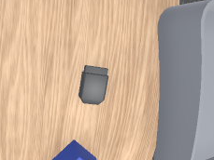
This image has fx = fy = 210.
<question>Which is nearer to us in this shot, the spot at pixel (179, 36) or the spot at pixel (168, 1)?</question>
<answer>It looks like the spot at pixel (179, 36) is nearer.</answer>
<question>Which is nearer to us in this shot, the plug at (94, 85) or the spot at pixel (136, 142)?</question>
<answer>It looks like the plug at (94, 85) is nearer.</answer>
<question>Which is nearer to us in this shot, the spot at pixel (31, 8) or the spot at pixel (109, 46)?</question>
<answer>It looks like the spot at pixel (31, 8) is nearer.</answer>
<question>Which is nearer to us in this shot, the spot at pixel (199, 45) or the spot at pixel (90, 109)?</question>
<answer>It looks like the spot at pixel (199, 45) is nearer.</answer>
